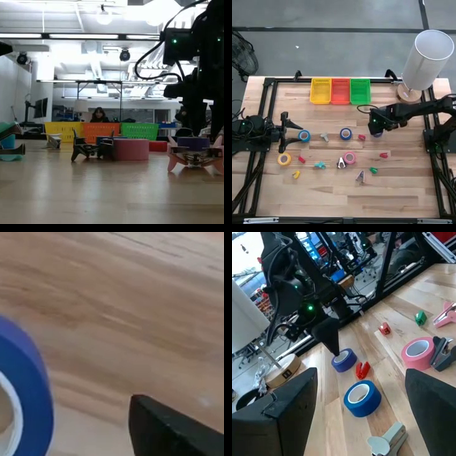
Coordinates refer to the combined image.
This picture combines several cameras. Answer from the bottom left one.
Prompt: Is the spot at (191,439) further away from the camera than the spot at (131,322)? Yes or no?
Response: no

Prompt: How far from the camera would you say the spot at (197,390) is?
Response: Close to 146 mm.

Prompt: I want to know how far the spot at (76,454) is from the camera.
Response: Somewhere near 143 mm.

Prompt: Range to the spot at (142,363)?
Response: 140 mm or so.

